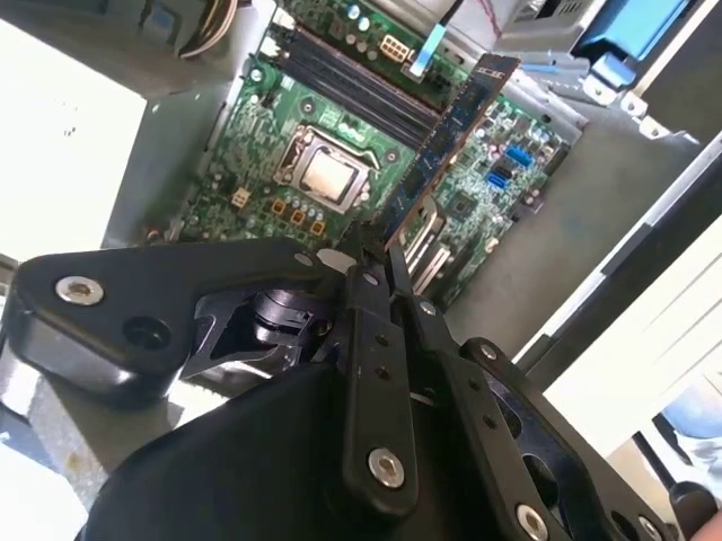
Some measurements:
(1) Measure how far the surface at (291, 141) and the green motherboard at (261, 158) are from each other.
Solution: About 1.2 inches.
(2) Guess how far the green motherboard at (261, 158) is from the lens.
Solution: About 14.1 inches.
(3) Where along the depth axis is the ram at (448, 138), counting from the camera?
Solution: About 5.7 inches.
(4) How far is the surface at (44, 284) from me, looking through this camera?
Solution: About 2.6 inches.
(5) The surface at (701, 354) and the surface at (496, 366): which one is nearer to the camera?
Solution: The surface at (496, 366).
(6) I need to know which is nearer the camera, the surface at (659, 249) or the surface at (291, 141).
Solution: The surface at (659, 249).
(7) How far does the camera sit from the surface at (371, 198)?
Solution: About 14.7 inches.
